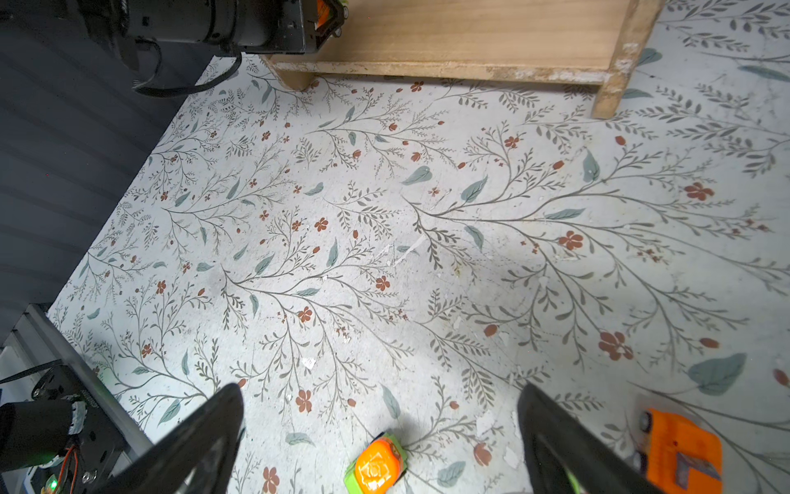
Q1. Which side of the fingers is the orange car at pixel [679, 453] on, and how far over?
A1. right by 16.0cm

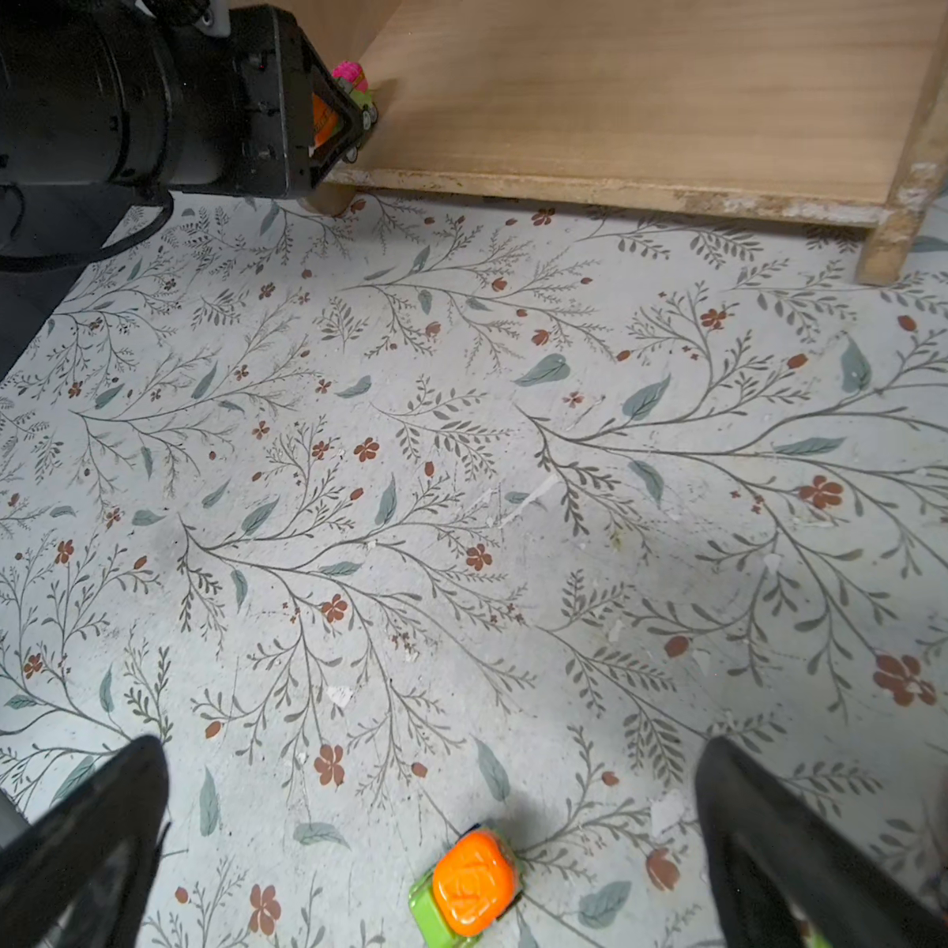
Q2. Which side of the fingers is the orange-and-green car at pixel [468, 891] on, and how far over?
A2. right by 1.5cm

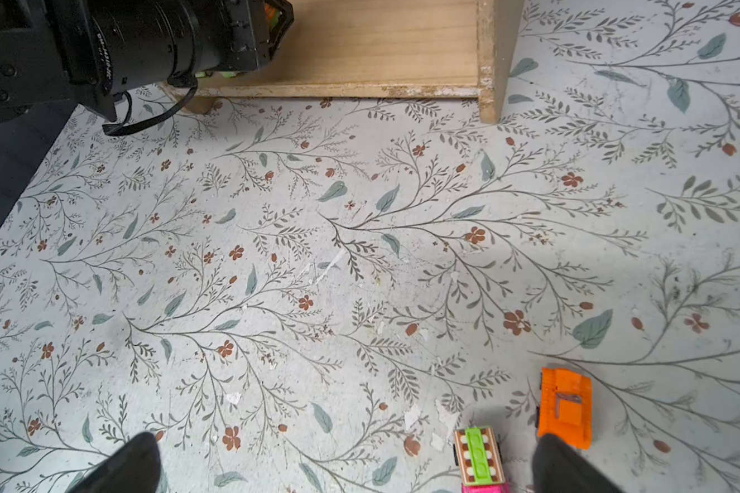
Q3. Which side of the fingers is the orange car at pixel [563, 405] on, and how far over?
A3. right by 13.2cm

